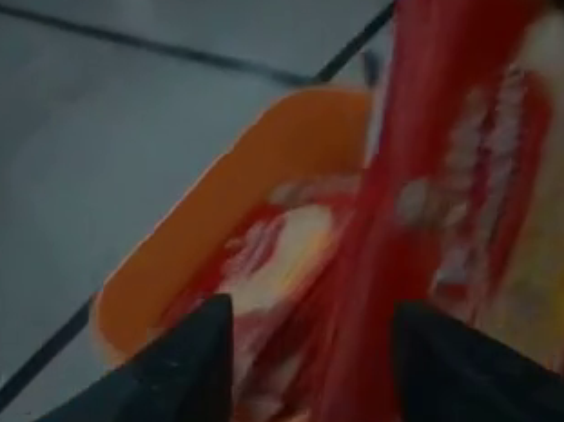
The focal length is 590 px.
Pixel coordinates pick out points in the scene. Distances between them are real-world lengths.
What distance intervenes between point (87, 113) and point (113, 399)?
269.1 centimetres

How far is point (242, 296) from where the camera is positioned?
41.8 cm

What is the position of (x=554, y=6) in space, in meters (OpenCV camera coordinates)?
(0.064, -0.048, 0.141)

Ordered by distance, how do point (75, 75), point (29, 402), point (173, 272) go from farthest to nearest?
point (75, 75) → point (29, 402) → point (173, 272)

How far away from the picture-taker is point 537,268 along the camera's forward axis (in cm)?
16.1

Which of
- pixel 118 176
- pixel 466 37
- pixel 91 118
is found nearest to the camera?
pixel 466 37

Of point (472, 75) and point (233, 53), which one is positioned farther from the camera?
point (233, 53)

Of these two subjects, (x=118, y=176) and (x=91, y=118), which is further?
(x=91, y=118)

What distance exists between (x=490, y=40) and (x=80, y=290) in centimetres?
184.7

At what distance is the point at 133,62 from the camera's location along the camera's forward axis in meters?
2.782

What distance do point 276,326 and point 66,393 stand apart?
4.526ft

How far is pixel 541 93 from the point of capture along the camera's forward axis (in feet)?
0.478

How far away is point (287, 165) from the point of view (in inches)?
20.12

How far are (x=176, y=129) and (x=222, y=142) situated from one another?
9.61 inches

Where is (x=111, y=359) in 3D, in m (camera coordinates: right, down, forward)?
(-0.107, 0.093, 0.361)

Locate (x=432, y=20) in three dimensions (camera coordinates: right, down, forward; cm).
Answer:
(3.3, -4.2, 13.1)

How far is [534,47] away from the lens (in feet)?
0.464

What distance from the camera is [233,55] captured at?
100.71 inches

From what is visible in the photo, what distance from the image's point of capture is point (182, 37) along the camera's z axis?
2.814 metres

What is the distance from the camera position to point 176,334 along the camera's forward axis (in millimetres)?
86

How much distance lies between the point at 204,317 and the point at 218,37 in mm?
2759

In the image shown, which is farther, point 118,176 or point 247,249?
point 118,176

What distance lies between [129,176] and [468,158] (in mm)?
2129
